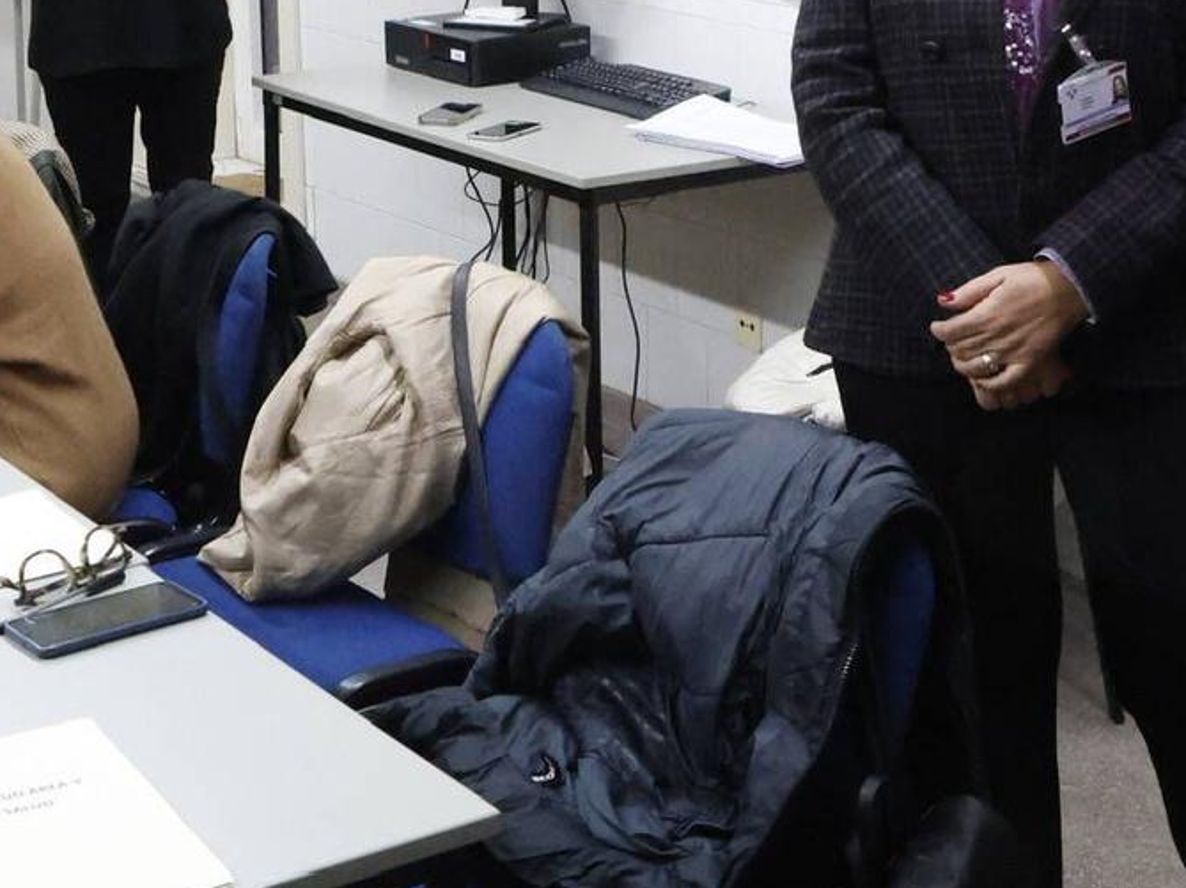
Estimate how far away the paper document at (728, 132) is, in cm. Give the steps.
Opposite edges: (635, 124), (802, 161)
Actual size: about 28.3 cm
Size in pixels = sqrt((802 - 635)^2 + (161 - 124)^2) = 171 px
Focal length: about 2390 px
Distance from the camera = focal length * actual size / size in pixels = 2390 * 28.3 / 171 = 395.5 cm
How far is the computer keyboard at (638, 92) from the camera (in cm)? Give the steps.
Opposite edges: (523, 80), (729, 99)
Actual size: about 37.4 cm
Size in pixels = sqrt((729 - 523)^2 + (99 - 80)^2) = 207 px
Distance from the camera = focal length * actual size / size in pixels = 2390 * 37.4 / 207 = 431.8 cm
